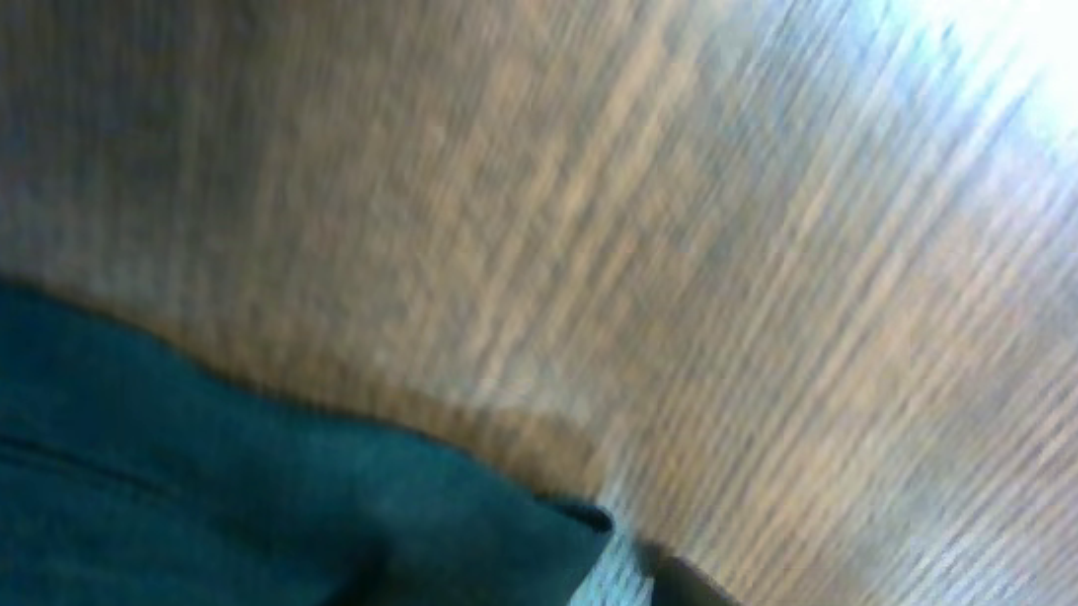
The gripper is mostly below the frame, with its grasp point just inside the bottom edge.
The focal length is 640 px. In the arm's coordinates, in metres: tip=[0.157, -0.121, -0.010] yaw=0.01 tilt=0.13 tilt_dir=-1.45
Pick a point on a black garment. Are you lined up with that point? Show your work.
Black garment: at (186, 543)
Where the gripper would land: (523, 584)
Error right in the image ≈ -0.047 m
Error up in the image ≈ 0.010 m
Image right, in the arm's axes = (cos(yaw), sin(yaw)) = (cos(0.01), sin(0.01)) = (1.000, 0.010)
Image up, in the arm's axes = (-sin(yaw), cos(yaw)) = (-0.010, 1.000)
Move = error right · image right + error up · image up = -0.047 · (1.000, 0.010) + 0.010 · (-0.010, 1.000) = (-0.047, 0.010) m
New position = tip + move = (0.157, -0.121) + (-0.047, 0.010) = (0.110, -0.111) m
Length of the move = √((-0.047)² + 0.010²) = 0.048 m
Lined up (within 0.02 m)? 0.048 ≥ 0.02, so no
